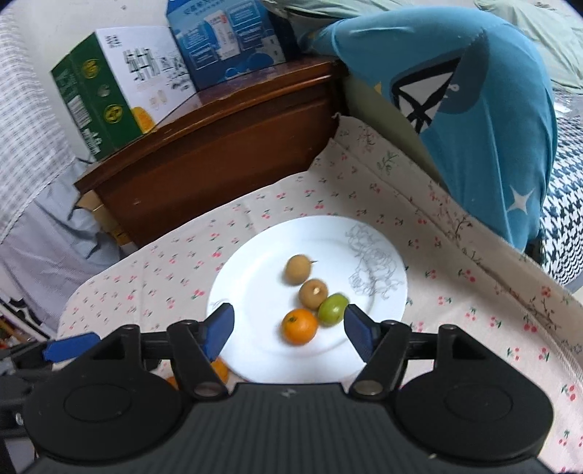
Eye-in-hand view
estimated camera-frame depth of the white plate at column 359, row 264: 11 inches
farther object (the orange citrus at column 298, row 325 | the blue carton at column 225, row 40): The blue carton
